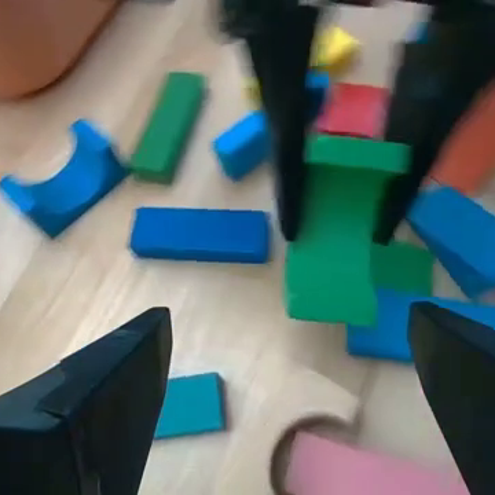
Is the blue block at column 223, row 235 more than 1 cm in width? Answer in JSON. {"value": true}
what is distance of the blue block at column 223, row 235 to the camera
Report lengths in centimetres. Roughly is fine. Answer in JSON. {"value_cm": 23}
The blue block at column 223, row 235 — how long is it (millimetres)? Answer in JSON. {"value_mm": 71}
